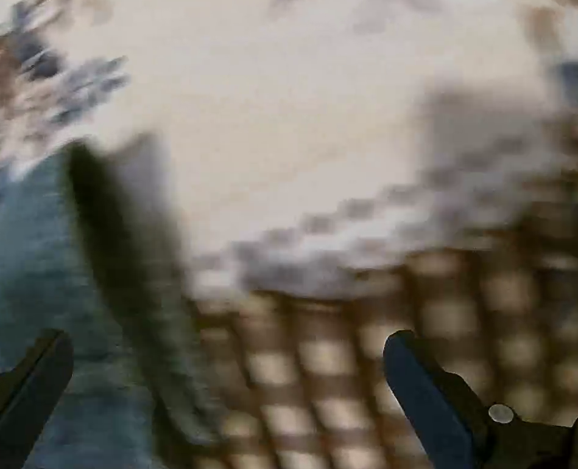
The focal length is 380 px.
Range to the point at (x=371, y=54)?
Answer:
The depth is 188 mm.
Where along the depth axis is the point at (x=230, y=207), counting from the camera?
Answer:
Close to 209 mm.
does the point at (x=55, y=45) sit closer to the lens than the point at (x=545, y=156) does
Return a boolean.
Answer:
false
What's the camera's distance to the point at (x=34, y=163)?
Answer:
Its depth is about 258 mm.
